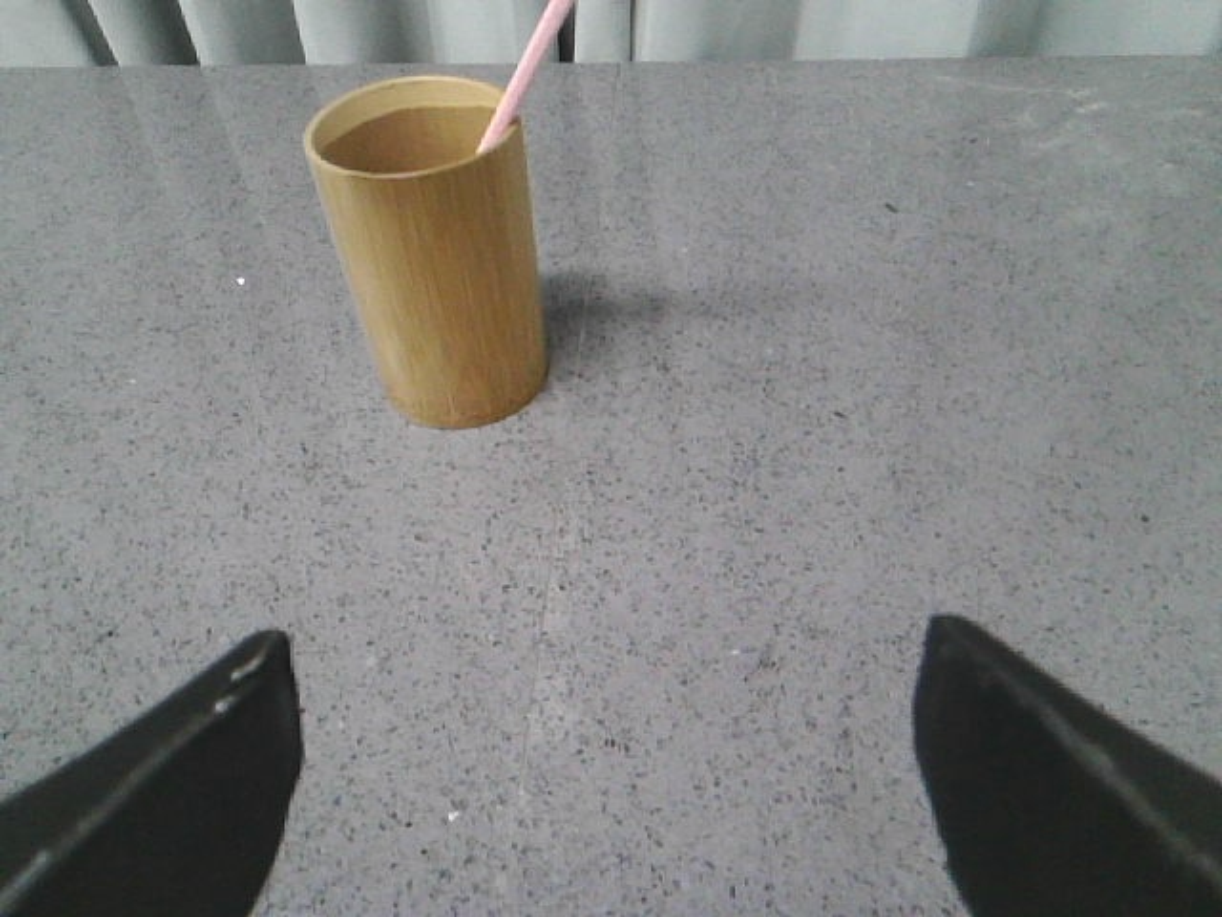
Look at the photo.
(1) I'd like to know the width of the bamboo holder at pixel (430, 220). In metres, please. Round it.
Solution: 0.08 metres
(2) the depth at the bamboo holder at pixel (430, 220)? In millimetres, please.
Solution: 346 millimetres
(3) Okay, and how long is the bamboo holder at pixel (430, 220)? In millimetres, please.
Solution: 148 millimetres
